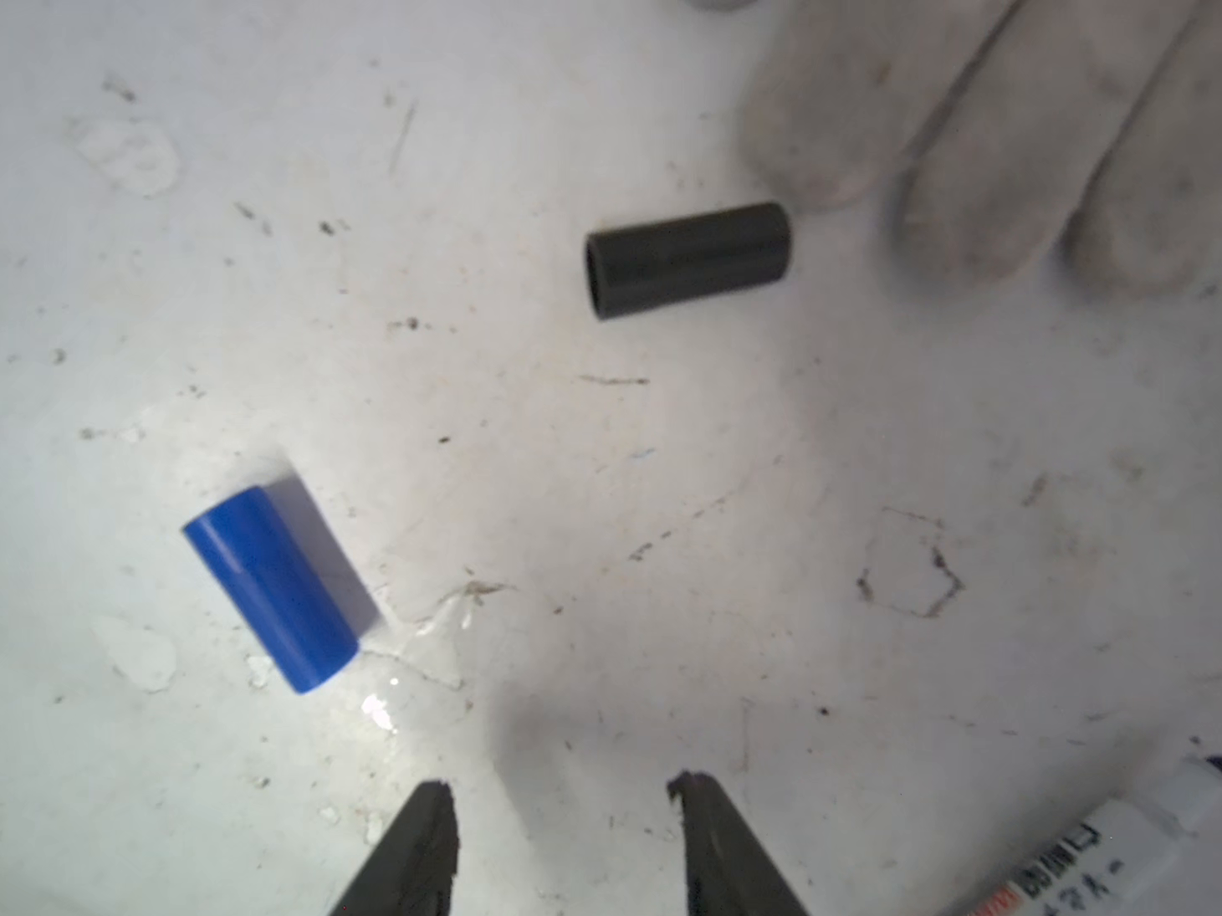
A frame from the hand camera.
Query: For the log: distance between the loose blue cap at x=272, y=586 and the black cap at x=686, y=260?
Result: Around 8.8 centimetres
